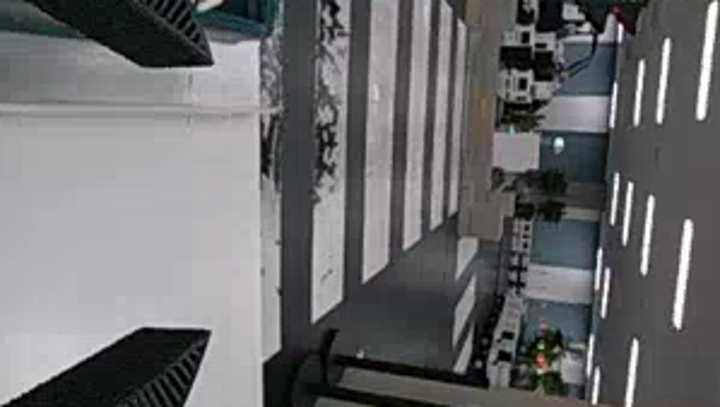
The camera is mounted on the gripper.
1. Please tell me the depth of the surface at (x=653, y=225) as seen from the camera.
7.50 metres
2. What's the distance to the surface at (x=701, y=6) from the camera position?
5.83 metres
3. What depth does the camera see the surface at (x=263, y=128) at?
2.11 metres
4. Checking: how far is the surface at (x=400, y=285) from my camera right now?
4.31 metres
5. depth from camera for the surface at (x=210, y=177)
0.61 metres
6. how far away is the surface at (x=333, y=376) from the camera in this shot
3.02 metres
